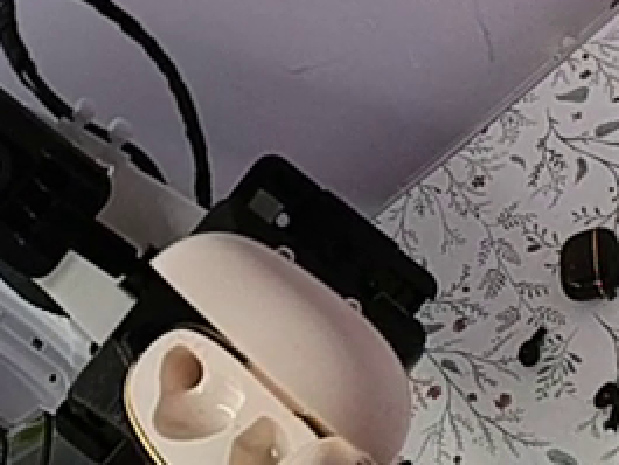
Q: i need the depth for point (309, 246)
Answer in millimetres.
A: roughly 217 mm
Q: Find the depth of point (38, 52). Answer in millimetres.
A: roughly 632 mm
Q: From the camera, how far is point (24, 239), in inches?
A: roughly 7.7 in
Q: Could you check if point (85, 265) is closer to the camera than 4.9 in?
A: no
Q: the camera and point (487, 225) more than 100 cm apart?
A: no
